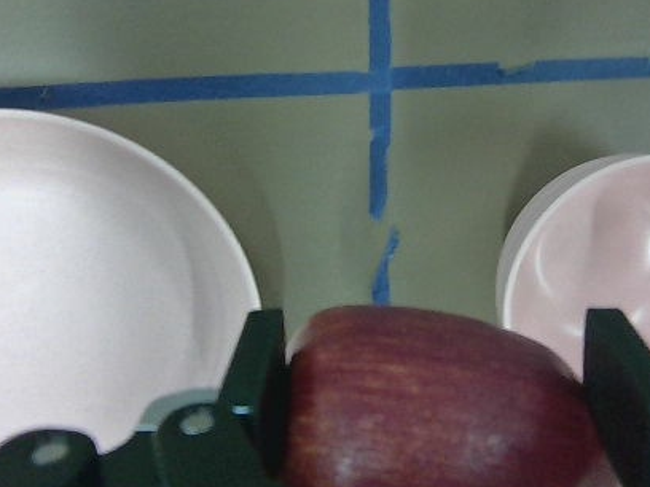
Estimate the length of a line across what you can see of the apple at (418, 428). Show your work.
True span ≈ 4.3 cm
Opposite edges: (289, 428), (593, 428)
Span in pixels = 593 - 289 = 304 px
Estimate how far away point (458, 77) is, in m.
0.331
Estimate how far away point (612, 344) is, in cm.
13.3
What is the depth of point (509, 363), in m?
0.137
